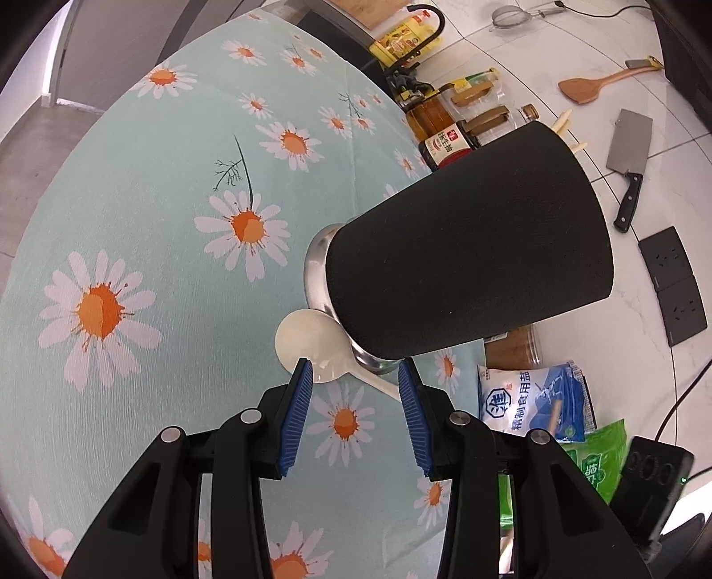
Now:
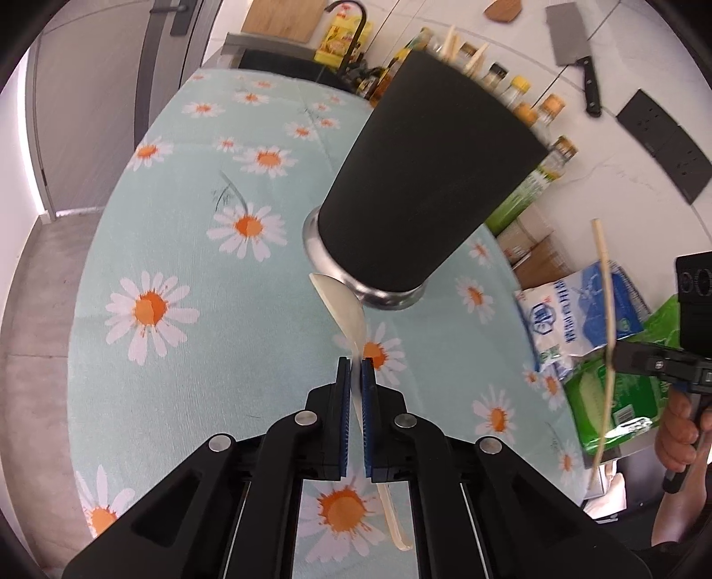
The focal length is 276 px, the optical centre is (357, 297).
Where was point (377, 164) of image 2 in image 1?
[444, 238]
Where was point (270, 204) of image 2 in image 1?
[279, 203]
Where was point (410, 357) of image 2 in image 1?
[379, 429]
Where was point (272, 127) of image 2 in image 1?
[309, 105]
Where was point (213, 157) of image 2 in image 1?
[234, 116]
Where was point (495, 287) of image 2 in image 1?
[465, 359]
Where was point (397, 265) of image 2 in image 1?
[405, 344]
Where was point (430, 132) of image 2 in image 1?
[527, 242]
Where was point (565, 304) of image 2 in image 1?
[523, 396]
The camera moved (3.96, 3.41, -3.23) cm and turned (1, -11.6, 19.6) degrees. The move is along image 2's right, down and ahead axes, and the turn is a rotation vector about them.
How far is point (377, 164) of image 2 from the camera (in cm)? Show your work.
Match in image 1: (444, 238)
Lens distortion: too large to triangulate
Depth by eye ≈ 14.1 cm
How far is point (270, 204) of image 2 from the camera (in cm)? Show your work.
Match in image 1: (279, 203)
Lens distortion: too large to triangulate
Depth by eye ≈ 21.6 cm
